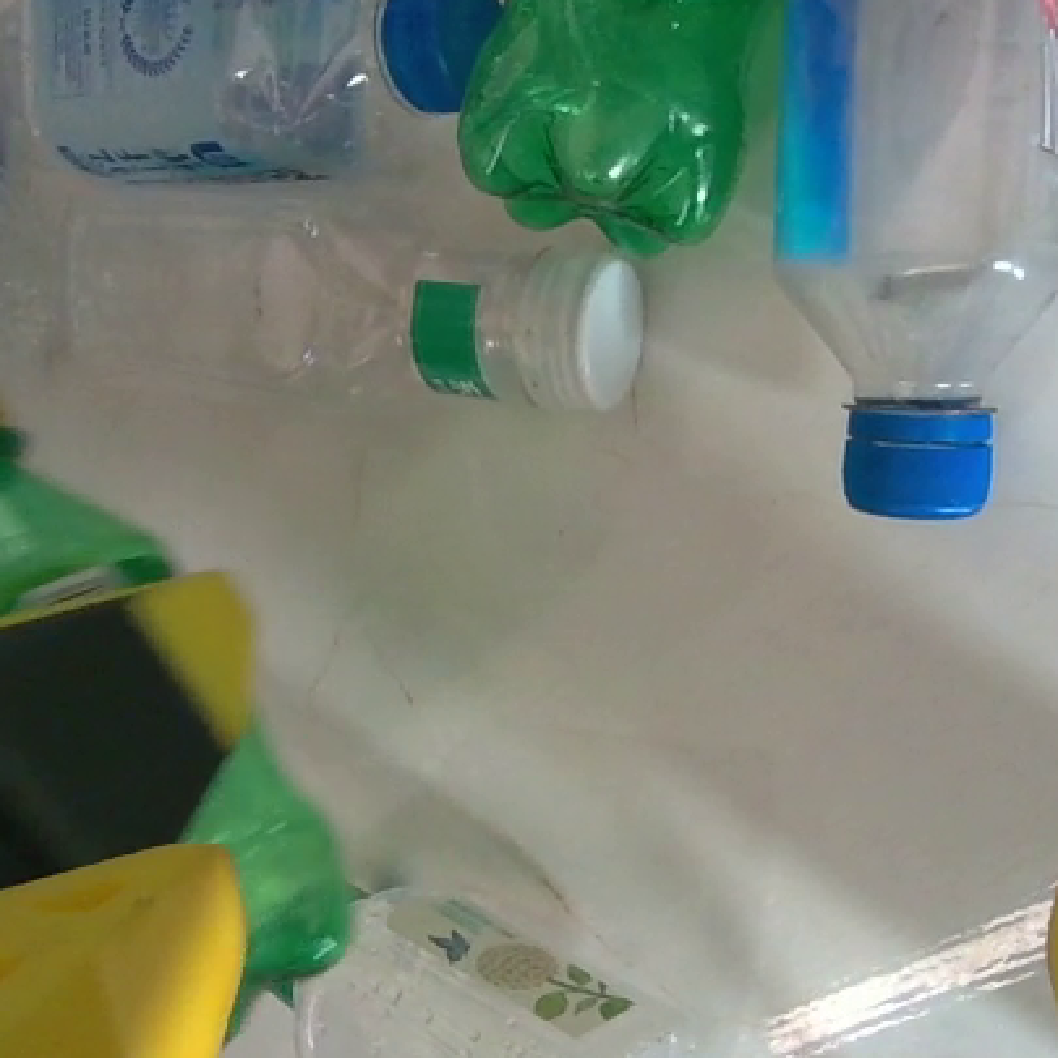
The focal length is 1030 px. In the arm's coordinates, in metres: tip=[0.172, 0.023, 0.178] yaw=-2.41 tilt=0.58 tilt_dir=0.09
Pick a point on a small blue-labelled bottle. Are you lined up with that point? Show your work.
Small blue-labelled bottle: at (220, 77)
Spot straight below the gripper: (976, 589)
Error right in the image ≈ -0.185 m
Error up in the image ≈ 0.127 m
Image right, in the arm's axes = (cos(yaw), sin(yaw)) = (cos(-2.41), sin(-2.41)) = (-0.744, -0.668)
Image up, in the arm's axes = (-sin(yaw), cos(yaw)) = (0.668, -0.744)
Move = error right * image right + error up * image up = -0.185 * (-0.744, -0.668) + 0.127 * (0.668, -0.744) = (0.222, 0.029) m
New position = tip + move = (0.172, 0.023) + (0.222, 0.029) = (0.394, 0.052) m
Length of the move = sqrt(0.222^2 + 0.029^2) = 0.224 m
Lined up (within 0.02 m)? 0.224 >= 0.02, so no
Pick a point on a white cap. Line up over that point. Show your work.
White cap: at (607, 333)
Spot straight below the gripper: (976, 589)
Error right in the image ≈ -0.085 m
Error up in the image ≈ 0.061 m
Image right, in the arm's axes = (cos(yaw), sin(yaw)) = (cos(-2.41), sin(-2.41)) = (-0.744, -0.668)
Image up, in the arm's axes = (-sin(yaw), cos(yaw)) = (0.668, -0.744)
Move = error right * image right + error up * image up = -0.085 * (-0.744, -0.668) + 0.061 * (0.668, -0.744) = (0.104, 0.011) m
New position = tip + move = (0.172, 0.023) + (0.104, 0.011) = (0.276, 0.034) m
Length of the move = sqrt(0.104^2 + 0.011^2) = 0.105 m
Lined up before the move (within 0.02 m)? 0.105 >= 0.02, so no
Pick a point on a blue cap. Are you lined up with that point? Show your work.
Blue cap: at (920, 463)
Spot straight below the gripper: (976, 589)
Error right in the image ≈ -0.006 m
Error up in the image ≈ 0.032 m
Image right, in the arm's axes = (cos(yaw), sin(yaw)) = (cos(-2.41), sin(-2.41)) = (-0.744, -0.668)
Image up, in the arm's axes = (-sin(yaw), cos(yaw)) = (0.668, -0.744)
Move = error right * image right + error up * image up = -0.006 * (-0.744, -0.668) + 0.032 * (0.668, -0.744) = (0.026, -0.020) m
New position = tip + move = (0.172, 0.023) + (0.026, -0.020) = (0.198, 0.003) m
Length of the move = sqrt(0.026^2 + (-0.020)^2) = 0.033 m
Lined up (within 0.02 m)? 0.033 >= 0.02, so no
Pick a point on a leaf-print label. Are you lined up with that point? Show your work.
Leaf-print label: at (518, 967)
Spot straight below the gripper: (976, 589)
Error right in the image ≈ -0.107 m
Error up in the image ≈ -0.108 m
Image right, in the arm's axes = (cos(yaw), sin(yaw)) = (cos(-2.41), sin(-2.41)) = (-0.744, -0.668)
Image up, in the arm's axes = (-sin(yaw), cos(yaw)) = (0.668, -0.744)
Move = error right * image right + error up * image up = -0.107 * (-0.744, -0.668) + (-0.108) * (0.668, -0.744) = (0.007, 0.152) m
New position = tip + move = (0.172, 0.023) + (0.007, 0.152) = (0.179, 0.175) m
Length of the move = sqrt(0.007^2 + 0.152^2) = 0.152 m
Lined up (within 0.02 m)? 0.152 >= 0.02, so no
